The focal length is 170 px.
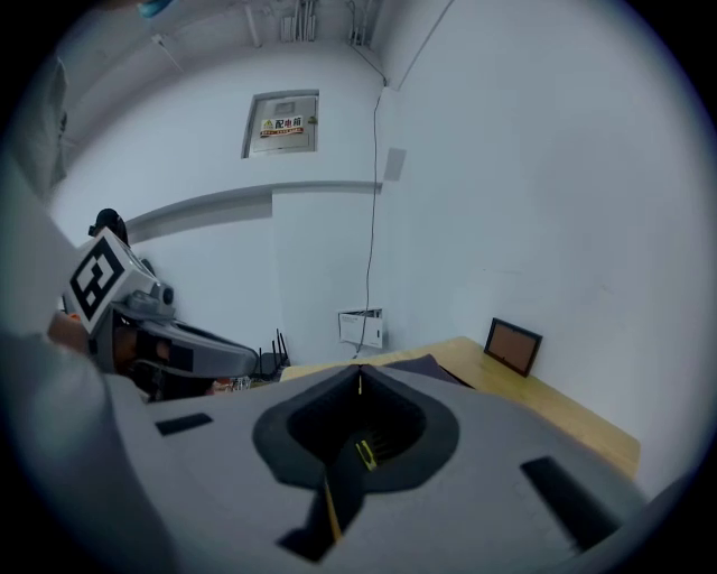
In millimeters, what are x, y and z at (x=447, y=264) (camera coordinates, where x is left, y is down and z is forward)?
(-349, -74, 620)

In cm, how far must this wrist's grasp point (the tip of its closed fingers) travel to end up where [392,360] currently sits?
40.1

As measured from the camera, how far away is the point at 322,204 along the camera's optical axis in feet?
3.086

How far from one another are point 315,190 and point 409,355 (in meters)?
0.986

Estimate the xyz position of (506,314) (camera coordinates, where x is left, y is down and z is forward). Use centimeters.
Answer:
(-41.3, 8.9, 37.9)

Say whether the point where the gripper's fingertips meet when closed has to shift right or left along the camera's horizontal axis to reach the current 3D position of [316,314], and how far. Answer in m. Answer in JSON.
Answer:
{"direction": "left", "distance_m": 0.262}

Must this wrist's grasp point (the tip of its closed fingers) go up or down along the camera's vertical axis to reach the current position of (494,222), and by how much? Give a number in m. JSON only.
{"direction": "up", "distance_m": 0.225}

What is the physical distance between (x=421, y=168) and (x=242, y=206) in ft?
3.589

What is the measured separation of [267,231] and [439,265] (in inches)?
39.97

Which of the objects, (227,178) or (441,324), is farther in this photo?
(227,178)

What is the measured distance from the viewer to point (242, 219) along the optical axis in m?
0.939

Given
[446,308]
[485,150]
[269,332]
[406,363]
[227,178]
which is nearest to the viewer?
[406,363]

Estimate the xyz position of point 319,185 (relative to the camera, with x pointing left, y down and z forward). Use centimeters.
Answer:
(23.5, -58.0, 91.2)

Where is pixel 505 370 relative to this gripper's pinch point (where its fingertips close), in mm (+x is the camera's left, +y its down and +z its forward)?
(-397, 181, 228)

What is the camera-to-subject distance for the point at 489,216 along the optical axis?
16.08 inches

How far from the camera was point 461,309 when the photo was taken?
0.563m

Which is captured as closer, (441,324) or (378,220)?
(441,324)

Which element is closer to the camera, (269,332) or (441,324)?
(441,324)

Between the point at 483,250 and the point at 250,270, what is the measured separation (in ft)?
4.031

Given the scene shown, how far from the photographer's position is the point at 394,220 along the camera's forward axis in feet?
3.244

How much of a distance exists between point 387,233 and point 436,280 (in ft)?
1.557

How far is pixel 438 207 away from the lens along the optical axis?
632mm

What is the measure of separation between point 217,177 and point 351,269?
1.026 meters

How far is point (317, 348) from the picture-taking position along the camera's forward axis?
1.067 m

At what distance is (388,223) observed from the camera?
1.010m

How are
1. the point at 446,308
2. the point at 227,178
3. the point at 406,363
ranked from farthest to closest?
the point at 227,178, the point at 446,308, the point at 406,363

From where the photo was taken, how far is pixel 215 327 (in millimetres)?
1001
